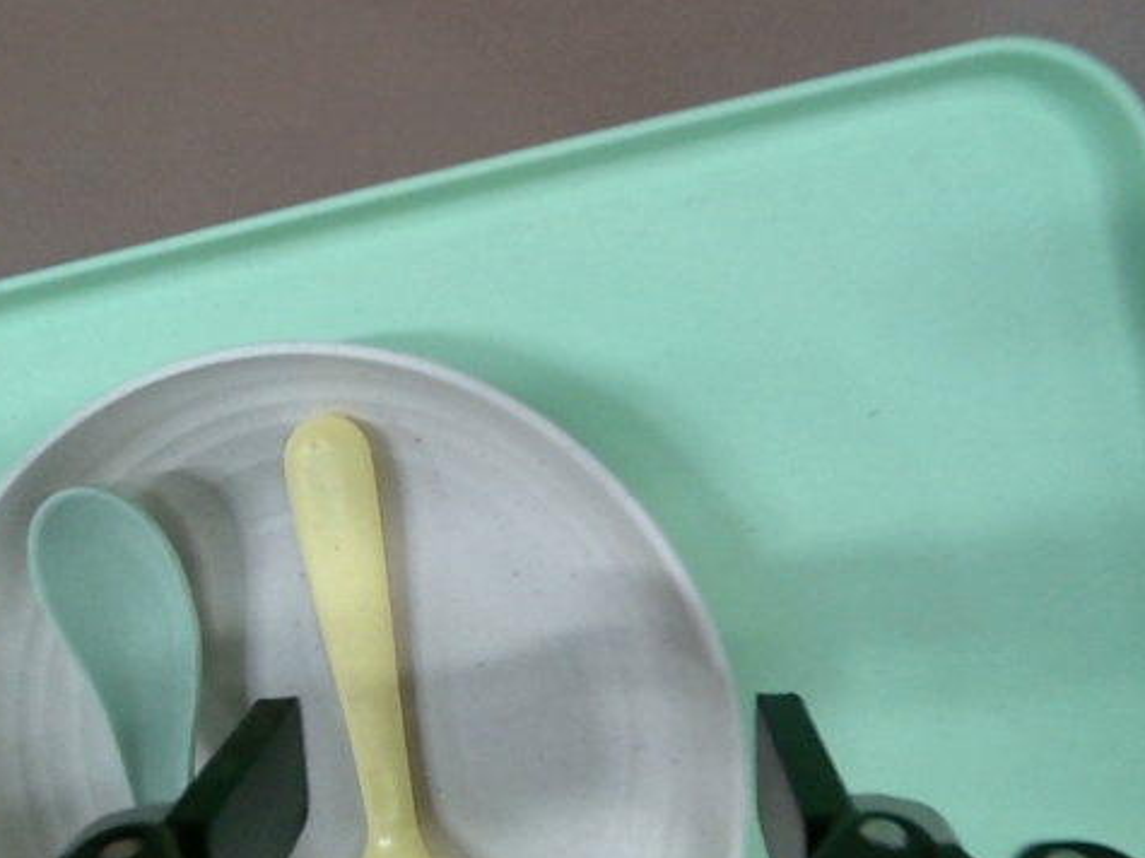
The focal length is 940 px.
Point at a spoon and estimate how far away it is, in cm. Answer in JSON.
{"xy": [116, 625], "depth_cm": 22.2}
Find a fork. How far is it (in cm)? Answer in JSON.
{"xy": [357, 625], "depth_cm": 22.5}
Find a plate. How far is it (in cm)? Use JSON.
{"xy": [586, 745], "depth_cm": 22.7}
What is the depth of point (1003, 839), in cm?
21.9
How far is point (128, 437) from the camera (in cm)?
22.3
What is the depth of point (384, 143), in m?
0.235
